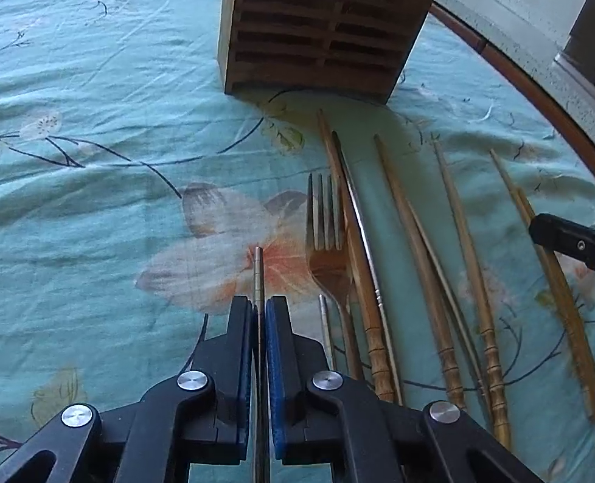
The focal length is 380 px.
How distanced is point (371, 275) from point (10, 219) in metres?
0.193

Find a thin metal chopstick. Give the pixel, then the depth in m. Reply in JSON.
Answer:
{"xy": [258, 272], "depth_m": 0.182}

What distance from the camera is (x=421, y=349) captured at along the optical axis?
0.589 ft

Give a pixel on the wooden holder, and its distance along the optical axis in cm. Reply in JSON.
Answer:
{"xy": [325, 22], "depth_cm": 23.0}

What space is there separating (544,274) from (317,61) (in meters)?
0.224

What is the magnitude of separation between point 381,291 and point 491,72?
1.368 ft

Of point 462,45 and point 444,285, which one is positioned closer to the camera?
point 444,285

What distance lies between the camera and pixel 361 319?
0.182 meters

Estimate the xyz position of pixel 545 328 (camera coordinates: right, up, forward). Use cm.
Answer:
(15.9, -5.7, 20.3)

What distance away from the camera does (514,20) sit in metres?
0.590

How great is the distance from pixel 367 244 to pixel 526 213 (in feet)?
0.512

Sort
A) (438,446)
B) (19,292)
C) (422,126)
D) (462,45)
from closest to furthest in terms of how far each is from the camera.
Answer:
(438,446) < (19,292) < (422,126) < (462,45)

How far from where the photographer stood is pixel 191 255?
17.8 cm

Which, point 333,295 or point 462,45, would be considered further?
point 462,45

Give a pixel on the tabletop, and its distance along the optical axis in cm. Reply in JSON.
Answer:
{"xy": [39, 174], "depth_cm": 17.8}

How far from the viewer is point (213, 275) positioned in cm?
17.5

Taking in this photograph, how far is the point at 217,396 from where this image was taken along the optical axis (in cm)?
7.4

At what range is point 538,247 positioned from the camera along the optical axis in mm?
244

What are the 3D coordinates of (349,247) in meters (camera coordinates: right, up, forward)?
(0.028, -0.003, 0.205)

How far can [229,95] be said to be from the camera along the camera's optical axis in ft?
0.850
